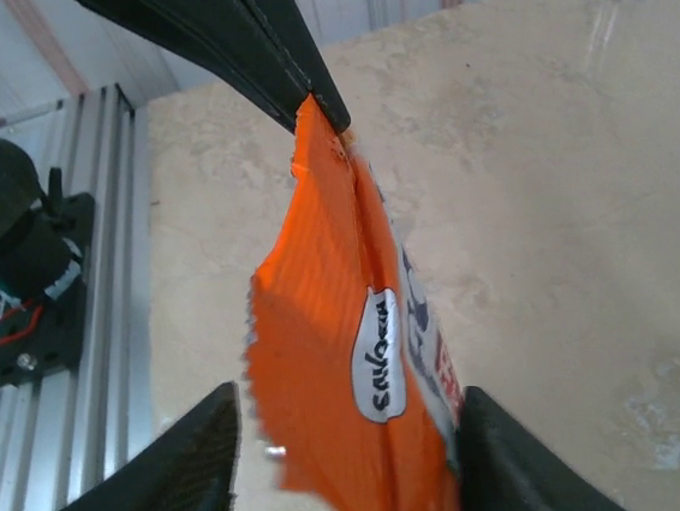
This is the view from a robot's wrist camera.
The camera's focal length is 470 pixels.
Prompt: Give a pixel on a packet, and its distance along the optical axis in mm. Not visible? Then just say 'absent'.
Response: column 350, row 373, 71 millimeters

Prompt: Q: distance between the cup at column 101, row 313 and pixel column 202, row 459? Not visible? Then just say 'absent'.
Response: absent

